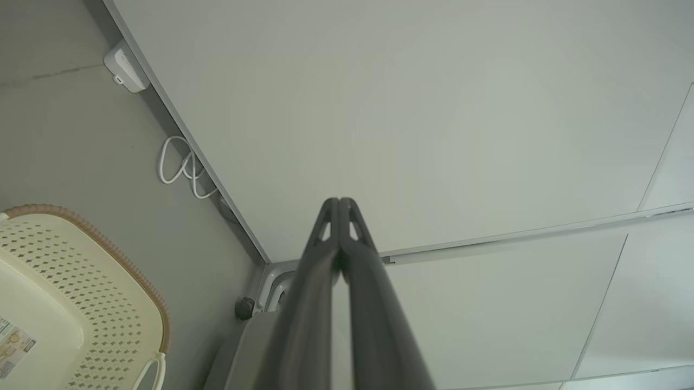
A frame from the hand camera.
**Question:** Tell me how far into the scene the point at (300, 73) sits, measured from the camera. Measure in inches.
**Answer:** Depth: 23.0 in.

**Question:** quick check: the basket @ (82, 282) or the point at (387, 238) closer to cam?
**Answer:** It looks like the basket @ (82, 282) is nearer.

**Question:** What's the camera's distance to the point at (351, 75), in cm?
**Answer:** About 58.4 cm.

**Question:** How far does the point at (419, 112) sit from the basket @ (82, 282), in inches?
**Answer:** 27.9 in

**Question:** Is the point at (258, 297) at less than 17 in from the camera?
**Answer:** no

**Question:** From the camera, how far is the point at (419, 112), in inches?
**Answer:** I'd estimate 24.7 in.

